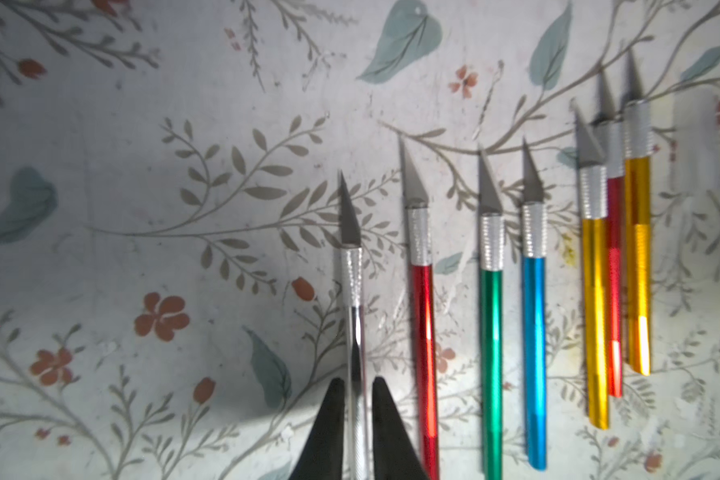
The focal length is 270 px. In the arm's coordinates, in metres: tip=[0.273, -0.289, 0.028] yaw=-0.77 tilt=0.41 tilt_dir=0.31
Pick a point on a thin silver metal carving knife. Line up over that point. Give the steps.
Thin silver metal carving knife: pixel (355, 313)
Where the gripper would land: (350, 374)
Gap right in the image ≈ 0.002 m
Gap up in the image ≈ 0.022 m
Image right, in the arm's axes = (cos(yaw), sin(yaw)) = (cos(-0.77), sin(-0.77)) = (0.718, -0.696)
Image up, in the arm's axes = (-sin(yaw), cos(yaw)) = (0.696, 0.718)
Move = gap right · image right + gap up · image up = 0.002 · (0.718, -0.696) + 0.022 · (0.696, 0.718) = (0.017, 0.014) m
New position = tip + move = (0.273, -0.289) + (0.017, 0.014) = (0.290, -0.275) m
Distance to move = √(0.017² + 0.014²) = 0.022 m
Lined up before moving (within 0.02 m)? 0.022 ≥ 0.02, so no
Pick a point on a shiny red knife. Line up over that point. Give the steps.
Shiny red knife: pixel (422, 331)
Where the gripper would land: (350, 374)
Gap right in the image ≈ 0.028 m
Gap up in the image ≈ 0.016 m
Image right, in the arm's axes = (cos(yaw), sin(yaw)) = (cos(-0.77), sin(-0.77)) = (0.718, -0.696)
Image up, in the arm's axes = (-sin(yaw), cos(yaw)) = (0.696, 0.718)
Move = gap right · image right + gap up · image up = 0.028 · (0.718, -0.696) + 0.016 · (0.696, 0.718) = (0.031, -0.008) m
New position = tip + move = (0.273, -0.289) + (0.031, -0.008) = (0.304, -0.297) m
Distance to move = √(0.031² + (-0.008)²) = 0.032 m
Lined up before moving (within 0.02 m)? 0.032 ≥ 0.02, so no
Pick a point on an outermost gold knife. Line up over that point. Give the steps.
Outermost gold knife: pixel (638, 267)
Where the gripper would land: (350, 374)
Gap right in the image ≈ 0.127 m
Gap up in the image ≈ 0.034 m
Image right, in the arm's axes = (cos(yaw), sin(yaw)) = (cos(-0.77), sin(-0.77)) = (0.718, -0.696)
Image up, in the arm's axes = (-sin(yaw), cos(yaw)) = (0.696, 0.718)
Move = gap right · image right + gap up · image up = 0.127 · (0.718, -0.696) + 0.034 · (0.696, 0.718) = (0.115, -0.064) m
New position = tip + move = (0.273, -0.289) + (0.115, -0.064) = (0.388, -0.353) m
Distance to move = √(0.115² + (-0.064)²) = 0.132 m
Lined up before moving (within 0.02 m)? 0.132 ≥ 0.02, so no
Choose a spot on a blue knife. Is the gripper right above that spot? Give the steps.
Blue knife: pixel (535, 331)
Where the gripper would land: (350, 374)
Gap right in the image ≈ 0.077 m
Gap up in the image ≈ 0.012 m
Image right, in the arm's axes = (cos(yaw), sin(yaw)) = (cos(-0.77), sin(-0.77)) = (0.718, -0.696)
Image up, in the arm's axes = (-sin(yaw), cos(yaw)) = (0.696, 0.718)
Move = gap right · image right + gap up · image up = 0.077 · (0.718, -0.696) + 0.012 · (0.696, 0.718) = (0.064, -0.045) m
New position = tip + move = (0.273, -0.289) + (0.064, -0.045) = (0.337, -0.334) m
Distance to move = √(0.064² + (-0.045)²) = 0.078 m
Lined up (within 0.02 m)? 0.078 ≥ 0.02, so no
